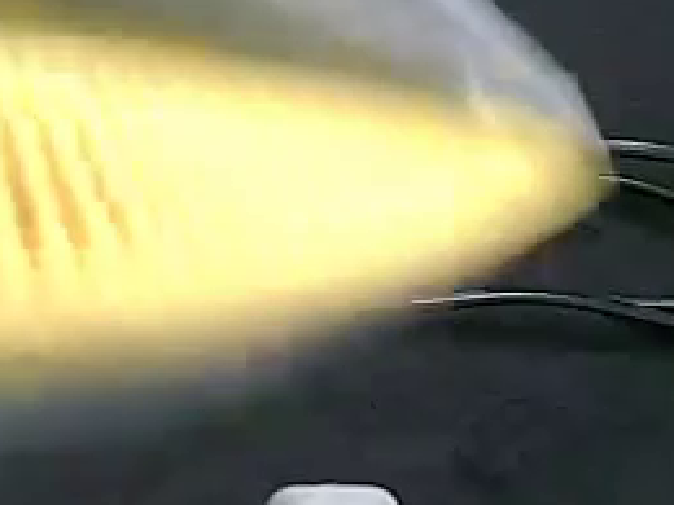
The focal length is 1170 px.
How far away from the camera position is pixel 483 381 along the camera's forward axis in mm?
287

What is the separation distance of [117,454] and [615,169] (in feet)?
0.531

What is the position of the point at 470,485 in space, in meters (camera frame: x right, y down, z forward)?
(0.031, 0.054, 0.270)

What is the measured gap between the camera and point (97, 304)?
7.2 centimetres

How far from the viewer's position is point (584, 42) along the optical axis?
1.207 ft

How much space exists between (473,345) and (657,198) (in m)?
0.078

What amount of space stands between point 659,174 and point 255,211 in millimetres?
272

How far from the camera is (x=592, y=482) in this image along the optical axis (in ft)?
0.895

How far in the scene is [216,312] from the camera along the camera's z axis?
77mm

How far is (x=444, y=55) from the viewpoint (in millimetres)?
110

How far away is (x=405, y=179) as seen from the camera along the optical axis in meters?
0.095

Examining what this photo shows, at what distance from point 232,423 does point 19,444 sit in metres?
0.048

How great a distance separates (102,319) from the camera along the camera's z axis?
0.072 metres

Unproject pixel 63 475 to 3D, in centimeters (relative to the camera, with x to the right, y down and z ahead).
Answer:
(-6.1, 5.0, 26.3)

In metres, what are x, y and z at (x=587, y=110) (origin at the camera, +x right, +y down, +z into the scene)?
(0.074, -0.042, 0.350)

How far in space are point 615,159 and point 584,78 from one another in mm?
33

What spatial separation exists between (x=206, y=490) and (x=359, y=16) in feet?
0.578

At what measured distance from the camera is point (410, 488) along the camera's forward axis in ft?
0.879
